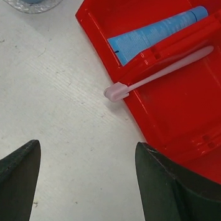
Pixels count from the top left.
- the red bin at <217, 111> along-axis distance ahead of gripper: 153 millimetres.
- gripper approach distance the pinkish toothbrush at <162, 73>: 178 millimetres.
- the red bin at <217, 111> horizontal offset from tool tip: Right 187 millimetres.
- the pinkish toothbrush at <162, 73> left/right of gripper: Right.
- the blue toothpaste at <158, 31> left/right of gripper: Right.
